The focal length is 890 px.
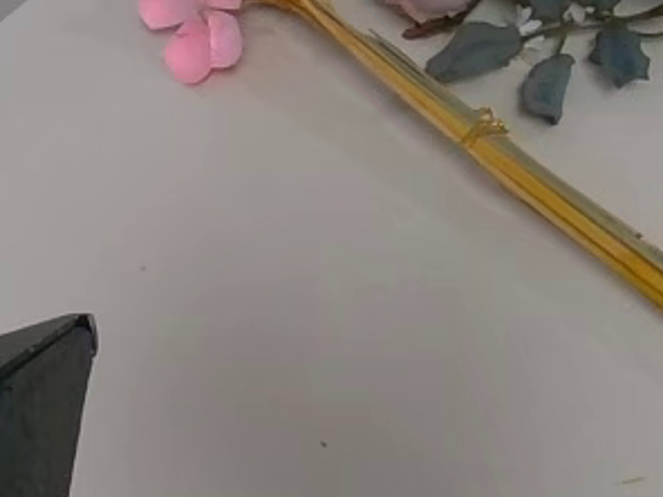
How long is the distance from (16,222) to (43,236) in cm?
1.4

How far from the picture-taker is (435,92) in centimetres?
28.7

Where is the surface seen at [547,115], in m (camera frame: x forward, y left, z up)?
(0.279, -0.067, 0.041)

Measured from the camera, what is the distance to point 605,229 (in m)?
0.25

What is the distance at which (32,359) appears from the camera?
82mm

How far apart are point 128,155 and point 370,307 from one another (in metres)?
0.11

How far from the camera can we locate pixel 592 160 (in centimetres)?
27.8

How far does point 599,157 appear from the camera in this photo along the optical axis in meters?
0.28

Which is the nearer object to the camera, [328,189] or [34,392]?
[34,392]

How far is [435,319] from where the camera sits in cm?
26.6

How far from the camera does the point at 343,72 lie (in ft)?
1.03

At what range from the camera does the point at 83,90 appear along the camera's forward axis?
1.102 ft

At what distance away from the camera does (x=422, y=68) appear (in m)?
0.30

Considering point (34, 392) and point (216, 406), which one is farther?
point (216, 406)

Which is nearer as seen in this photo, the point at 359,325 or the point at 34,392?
the point at 34,392

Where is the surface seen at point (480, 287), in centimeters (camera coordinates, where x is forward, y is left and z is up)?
(26.8, -4.5, -1.2)

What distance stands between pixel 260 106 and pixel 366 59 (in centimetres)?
4.2

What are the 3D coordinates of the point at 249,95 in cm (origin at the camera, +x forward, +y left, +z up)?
(31.8, 3.0, 5.5)

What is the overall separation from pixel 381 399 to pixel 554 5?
5.28 inches

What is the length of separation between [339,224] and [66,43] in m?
0.14

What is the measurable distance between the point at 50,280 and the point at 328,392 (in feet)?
0.35
